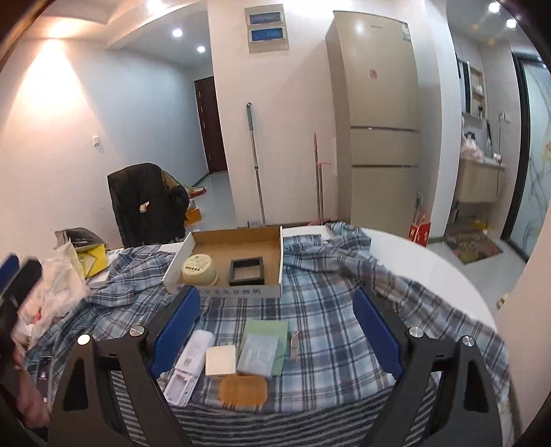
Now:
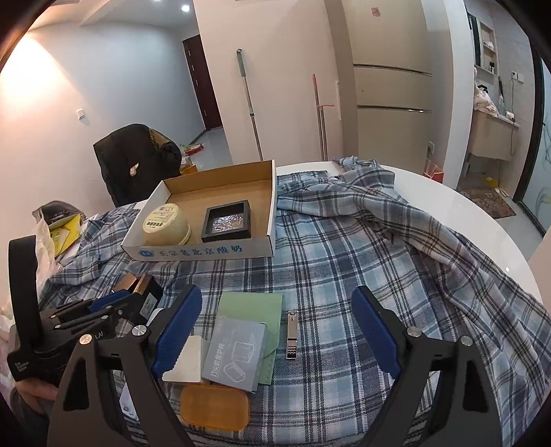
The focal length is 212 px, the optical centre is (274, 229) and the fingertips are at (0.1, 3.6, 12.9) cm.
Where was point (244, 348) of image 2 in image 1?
[265, 352]
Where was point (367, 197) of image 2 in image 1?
[347, 258]
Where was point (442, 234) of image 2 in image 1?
[396, 283]
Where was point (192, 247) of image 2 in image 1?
[222, 288]
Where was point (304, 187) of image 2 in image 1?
[303, 248]
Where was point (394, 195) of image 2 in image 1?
[368, 256]
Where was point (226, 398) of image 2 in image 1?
[250, 385]
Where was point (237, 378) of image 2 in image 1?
[261, 370]
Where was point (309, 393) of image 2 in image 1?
[305, 381]
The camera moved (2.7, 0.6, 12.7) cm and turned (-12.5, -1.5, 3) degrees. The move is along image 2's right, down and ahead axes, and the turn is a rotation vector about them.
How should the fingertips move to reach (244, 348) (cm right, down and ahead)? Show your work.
Same point in image 1: (265, 352)
Lens distortion: too large to triangulate
Depth by eye ≈ 15.7 cm
Right of the camera ≈ -2.5 cm
Down from the camera ≈ 10.0 cm
From the fingertips = (right, down, depth) - fingertips = (-2.5, 10.0, 15.7) - (0.1, 3.6, 12.9) = (-2.6, 6.4, 2.8) cm
Between the fingers? no
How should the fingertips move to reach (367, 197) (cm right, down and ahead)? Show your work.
Same point in image 1: (347, 258)
Lens distortion: too large to triangulate
Depth by eye ≈ 24.9 cm
Right of the camera ≈ 11.9 cm
Down from the camera ≈ -4.1 cm
From the fingertips = (right, down, depth) - fingertips = (11.9, -4.1, 24.9) - (0.1, 3.6, 12.9) = (11.8, -7.7, 12.0) cm
Between the fingers? no
